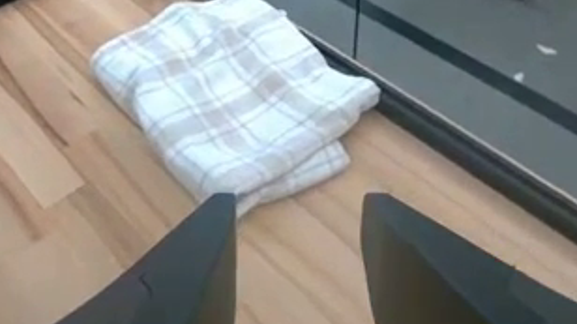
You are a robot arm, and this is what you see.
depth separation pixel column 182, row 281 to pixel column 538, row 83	1.779 m
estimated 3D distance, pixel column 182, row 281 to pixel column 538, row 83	1.951 m
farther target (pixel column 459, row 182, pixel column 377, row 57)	Pixel column 377, row 57
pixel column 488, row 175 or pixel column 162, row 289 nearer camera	Pixel column 162, row 289
